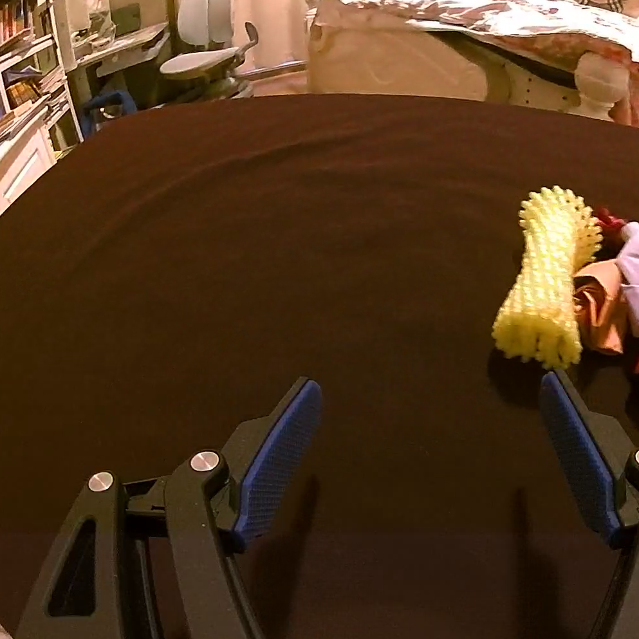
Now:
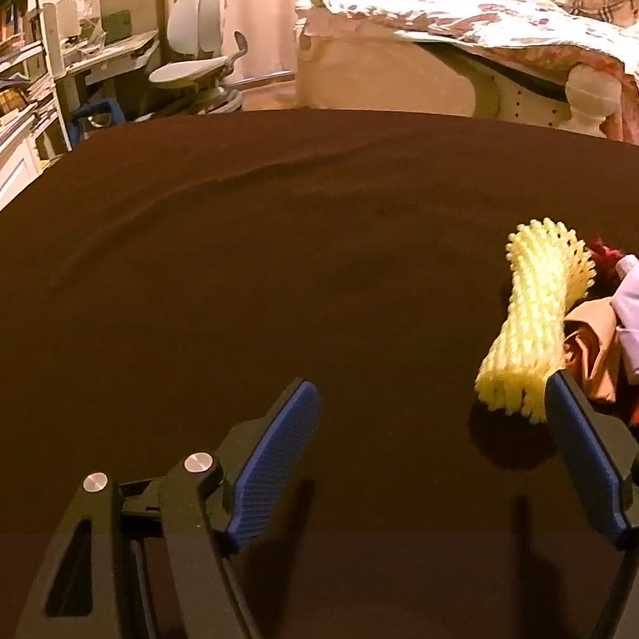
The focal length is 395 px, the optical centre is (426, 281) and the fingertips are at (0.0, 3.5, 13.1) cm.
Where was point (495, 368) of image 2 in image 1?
[511, 313]
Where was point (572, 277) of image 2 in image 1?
[580, 239]
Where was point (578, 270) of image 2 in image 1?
[585, 234]
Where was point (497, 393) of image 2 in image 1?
[514, 340]
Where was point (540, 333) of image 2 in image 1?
[551, 282]
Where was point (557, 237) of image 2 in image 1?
[566, 202]
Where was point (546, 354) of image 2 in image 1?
[557, 301]
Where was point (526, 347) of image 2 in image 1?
[539, 293]
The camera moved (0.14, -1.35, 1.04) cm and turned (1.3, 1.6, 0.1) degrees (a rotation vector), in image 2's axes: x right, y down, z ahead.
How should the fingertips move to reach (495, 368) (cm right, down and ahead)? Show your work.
In image 1: (511, 313)
Lens distortion: small
Without the rotation = (511, 313) rotated by (-1.3, -1.6, -0.1) degrees = (500, 322)
Shift in y = 322 - 368 = -46 px
Pixels from centre = 322 - 281 = 41 px
Depth = (focal length * move down - pixels from centre * move ahead) / shift = (395 * (-1.35) - 41 * 1.04) / (-46) = (-533.25 - 42.64) / (-46) = -575.89 / (-46) = 12.5 cm
Right of the camera = (x - centre x) * depth / focal length = (495 - 426) * 12.5 / 395 = 2.2 cm
Down from the camera = (y - centre y) * depth / focal length = (368 - 281) * 12.5 / 395 = 2.8 cm
Offset = (right, down, depth) - fingertips = (2.2, 2.8, 12.5) - (0.0, 3.5, 13.1) = (2.2, -0.7, -0.6) cm
Between the fingers? maybe
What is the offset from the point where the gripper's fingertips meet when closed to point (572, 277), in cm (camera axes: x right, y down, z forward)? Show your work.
In image 1: (580, 239)
Lens distortion: small
Without the rotation = (580, 239) rotated by (-1.3, -1.6, -0.1) degrees = (567, 248)
Shift in y = 248 - 277 = -29 px
Pixels from centre = 248 - 281 = -33 px
Depth = (focal length * move down - pixels from centre * move ahead) / shift = (395 * (-1.35) - (-33) * 1.04) / (-29) = (-533.25 - (-34.32)) / (-29) = -498.93 / (-29) = 17.2 cm
Right of the camera ≈ 6.7 cm
Down from the camera ≈ -0.2 cm
Offset = (right, down, depth) - fingertips = (6.7, -0.2, 17.2) - (0.0, 3.5, 13.1) = (6.7, -3.7, 4.1) cm
Between the fingers? no
